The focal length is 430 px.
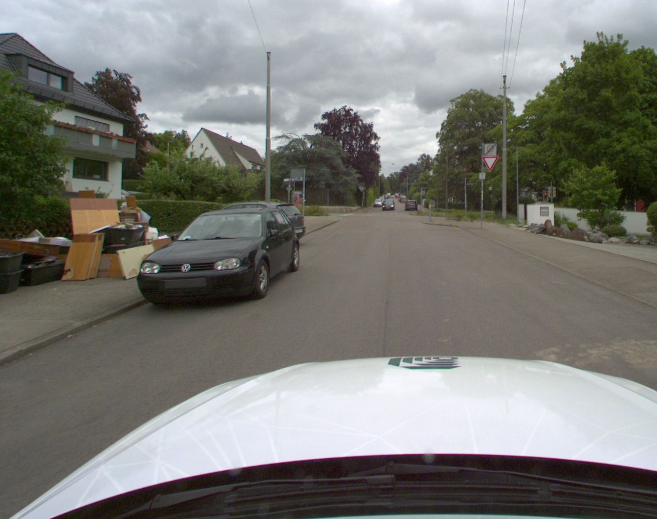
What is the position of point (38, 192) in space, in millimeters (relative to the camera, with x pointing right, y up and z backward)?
(-5007, 1266, -8821)

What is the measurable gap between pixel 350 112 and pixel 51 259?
225ft

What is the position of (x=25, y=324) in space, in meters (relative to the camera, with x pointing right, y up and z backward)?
(-3.51, -0.70, -6.23)

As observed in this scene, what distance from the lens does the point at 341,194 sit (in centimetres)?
5724

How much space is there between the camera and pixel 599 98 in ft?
80.8

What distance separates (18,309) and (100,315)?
1.15m

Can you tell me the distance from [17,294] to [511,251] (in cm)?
1065

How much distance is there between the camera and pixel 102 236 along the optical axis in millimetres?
9558

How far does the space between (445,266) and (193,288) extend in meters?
5.24

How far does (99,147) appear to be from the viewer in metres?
32.3

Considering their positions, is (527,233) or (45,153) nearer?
(45,153)

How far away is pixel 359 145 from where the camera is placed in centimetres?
7073

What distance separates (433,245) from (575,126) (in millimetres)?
20933

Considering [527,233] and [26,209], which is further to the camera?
[527,233]

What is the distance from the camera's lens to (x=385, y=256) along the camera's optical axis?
36.8 feet

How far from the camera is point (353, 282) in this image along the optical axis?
7950 millimetres

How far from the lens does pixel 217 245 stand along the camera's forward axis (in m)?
7.06

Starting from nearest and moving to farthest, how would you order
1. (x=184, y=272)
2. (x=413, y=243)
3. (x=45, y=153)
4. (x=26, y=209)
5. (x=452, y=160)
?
1. (x=184, y=272)
2. (x=45, y=153)
3. (x=26, y=209)
4. (x=413, y=243)
5. (x=452, y=160)

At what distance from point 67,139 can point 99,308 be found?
165 inches

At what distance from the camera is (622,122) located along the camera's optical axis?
24960 millimetres

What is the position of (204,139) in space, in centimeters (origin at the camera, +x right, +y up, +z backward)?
(-1702, 1734, -6497)

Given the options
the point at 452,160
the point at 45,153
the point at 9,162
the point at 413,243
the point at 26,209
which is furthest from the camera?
the point at 452,160

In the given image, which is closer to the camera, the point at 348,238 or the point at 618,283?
the point at 618,283
